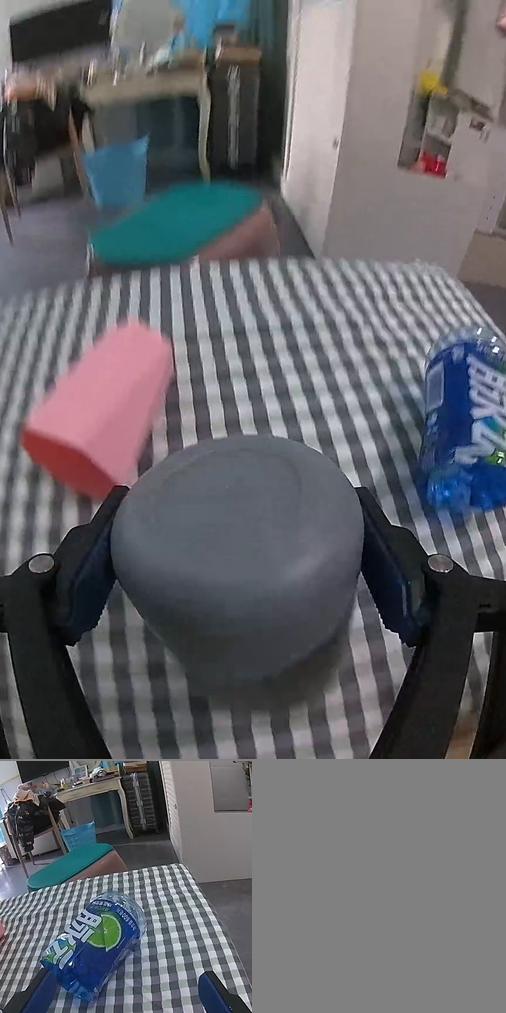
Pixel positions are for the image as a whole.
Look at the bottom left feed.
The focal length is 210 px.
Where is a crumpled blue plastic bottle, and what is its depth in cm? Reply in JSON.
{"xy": [93, 945], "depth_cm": 18.9}
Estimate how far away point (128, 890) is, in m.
0.36
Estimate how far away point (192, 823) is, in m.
1.04
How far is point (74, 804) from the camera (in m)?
2.33
